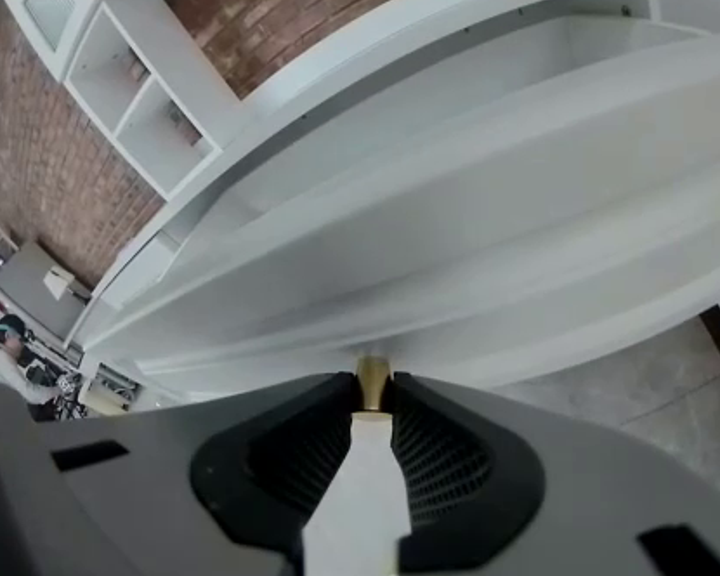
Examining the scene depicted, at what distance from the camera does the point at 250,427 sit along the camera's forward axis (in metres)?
0.07

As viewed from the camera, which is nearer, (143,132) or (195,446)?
(195,446)

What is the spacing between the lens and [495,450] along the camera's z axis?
0.06m

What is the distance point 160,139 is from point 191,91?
10.74 inches

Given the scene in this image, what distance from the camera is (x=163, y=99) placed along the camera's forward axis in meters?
0.57

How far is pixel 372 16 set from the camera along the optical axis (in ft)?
1.48

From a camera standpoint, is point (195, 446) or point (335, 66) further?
point (335, 66)

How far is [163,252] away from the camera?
13.09 inches

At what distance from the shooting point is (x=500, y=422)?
69mm

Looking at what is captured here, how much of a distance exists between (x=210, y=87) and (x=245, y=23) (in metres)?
0.24

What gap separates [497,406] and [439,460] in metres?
0.03

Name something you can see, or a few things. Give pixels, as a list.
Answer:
- small brass drawer knob [370, 379]

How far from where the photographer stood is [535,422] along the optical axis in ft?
0.22

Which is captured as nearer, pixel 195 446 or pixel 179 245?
pixel 195 446

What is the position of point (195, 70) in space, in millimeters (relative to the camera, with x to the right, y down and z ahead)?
(-455, -557, 494)

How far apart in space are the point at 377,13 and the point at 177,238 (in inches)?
27.10

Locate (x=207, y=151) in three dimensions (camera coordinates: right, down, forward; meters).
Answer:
(-0.535, -0.451, 0.762)

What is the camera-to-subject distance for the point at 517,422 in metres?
0.07
